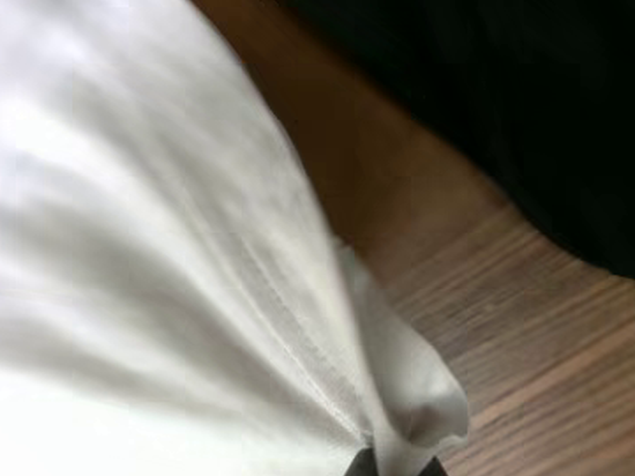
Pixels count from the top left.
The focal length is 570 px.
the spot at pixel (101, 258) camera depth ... 0.17 m
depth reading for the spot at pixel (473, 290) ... 0.15 m
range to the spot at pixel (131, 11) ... 0.15 m
